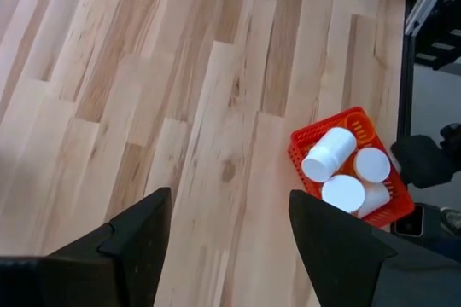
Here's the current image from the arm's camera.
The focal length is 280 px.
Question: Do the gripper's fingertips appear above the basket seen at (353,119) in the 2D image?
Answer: no

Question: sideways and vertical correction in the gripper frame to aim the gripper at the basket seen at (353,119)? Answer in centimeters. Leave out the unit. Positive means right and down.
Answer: 18.2, 2.5

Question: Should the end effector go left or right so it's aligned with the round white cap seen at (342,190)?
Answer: right

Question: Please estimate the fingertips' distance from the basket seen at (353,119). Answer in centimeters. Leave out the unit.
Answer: 32.6

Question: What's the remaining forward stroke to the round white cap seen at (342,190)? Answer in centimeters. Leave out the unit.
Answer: 18.7

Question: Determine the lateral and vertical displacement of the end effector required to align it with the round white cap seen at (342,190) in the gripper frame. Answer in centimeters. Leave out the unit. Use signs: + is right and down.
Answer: 14.2, 8.9

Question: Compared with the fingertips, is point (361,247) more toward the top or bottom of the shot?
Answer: bottom

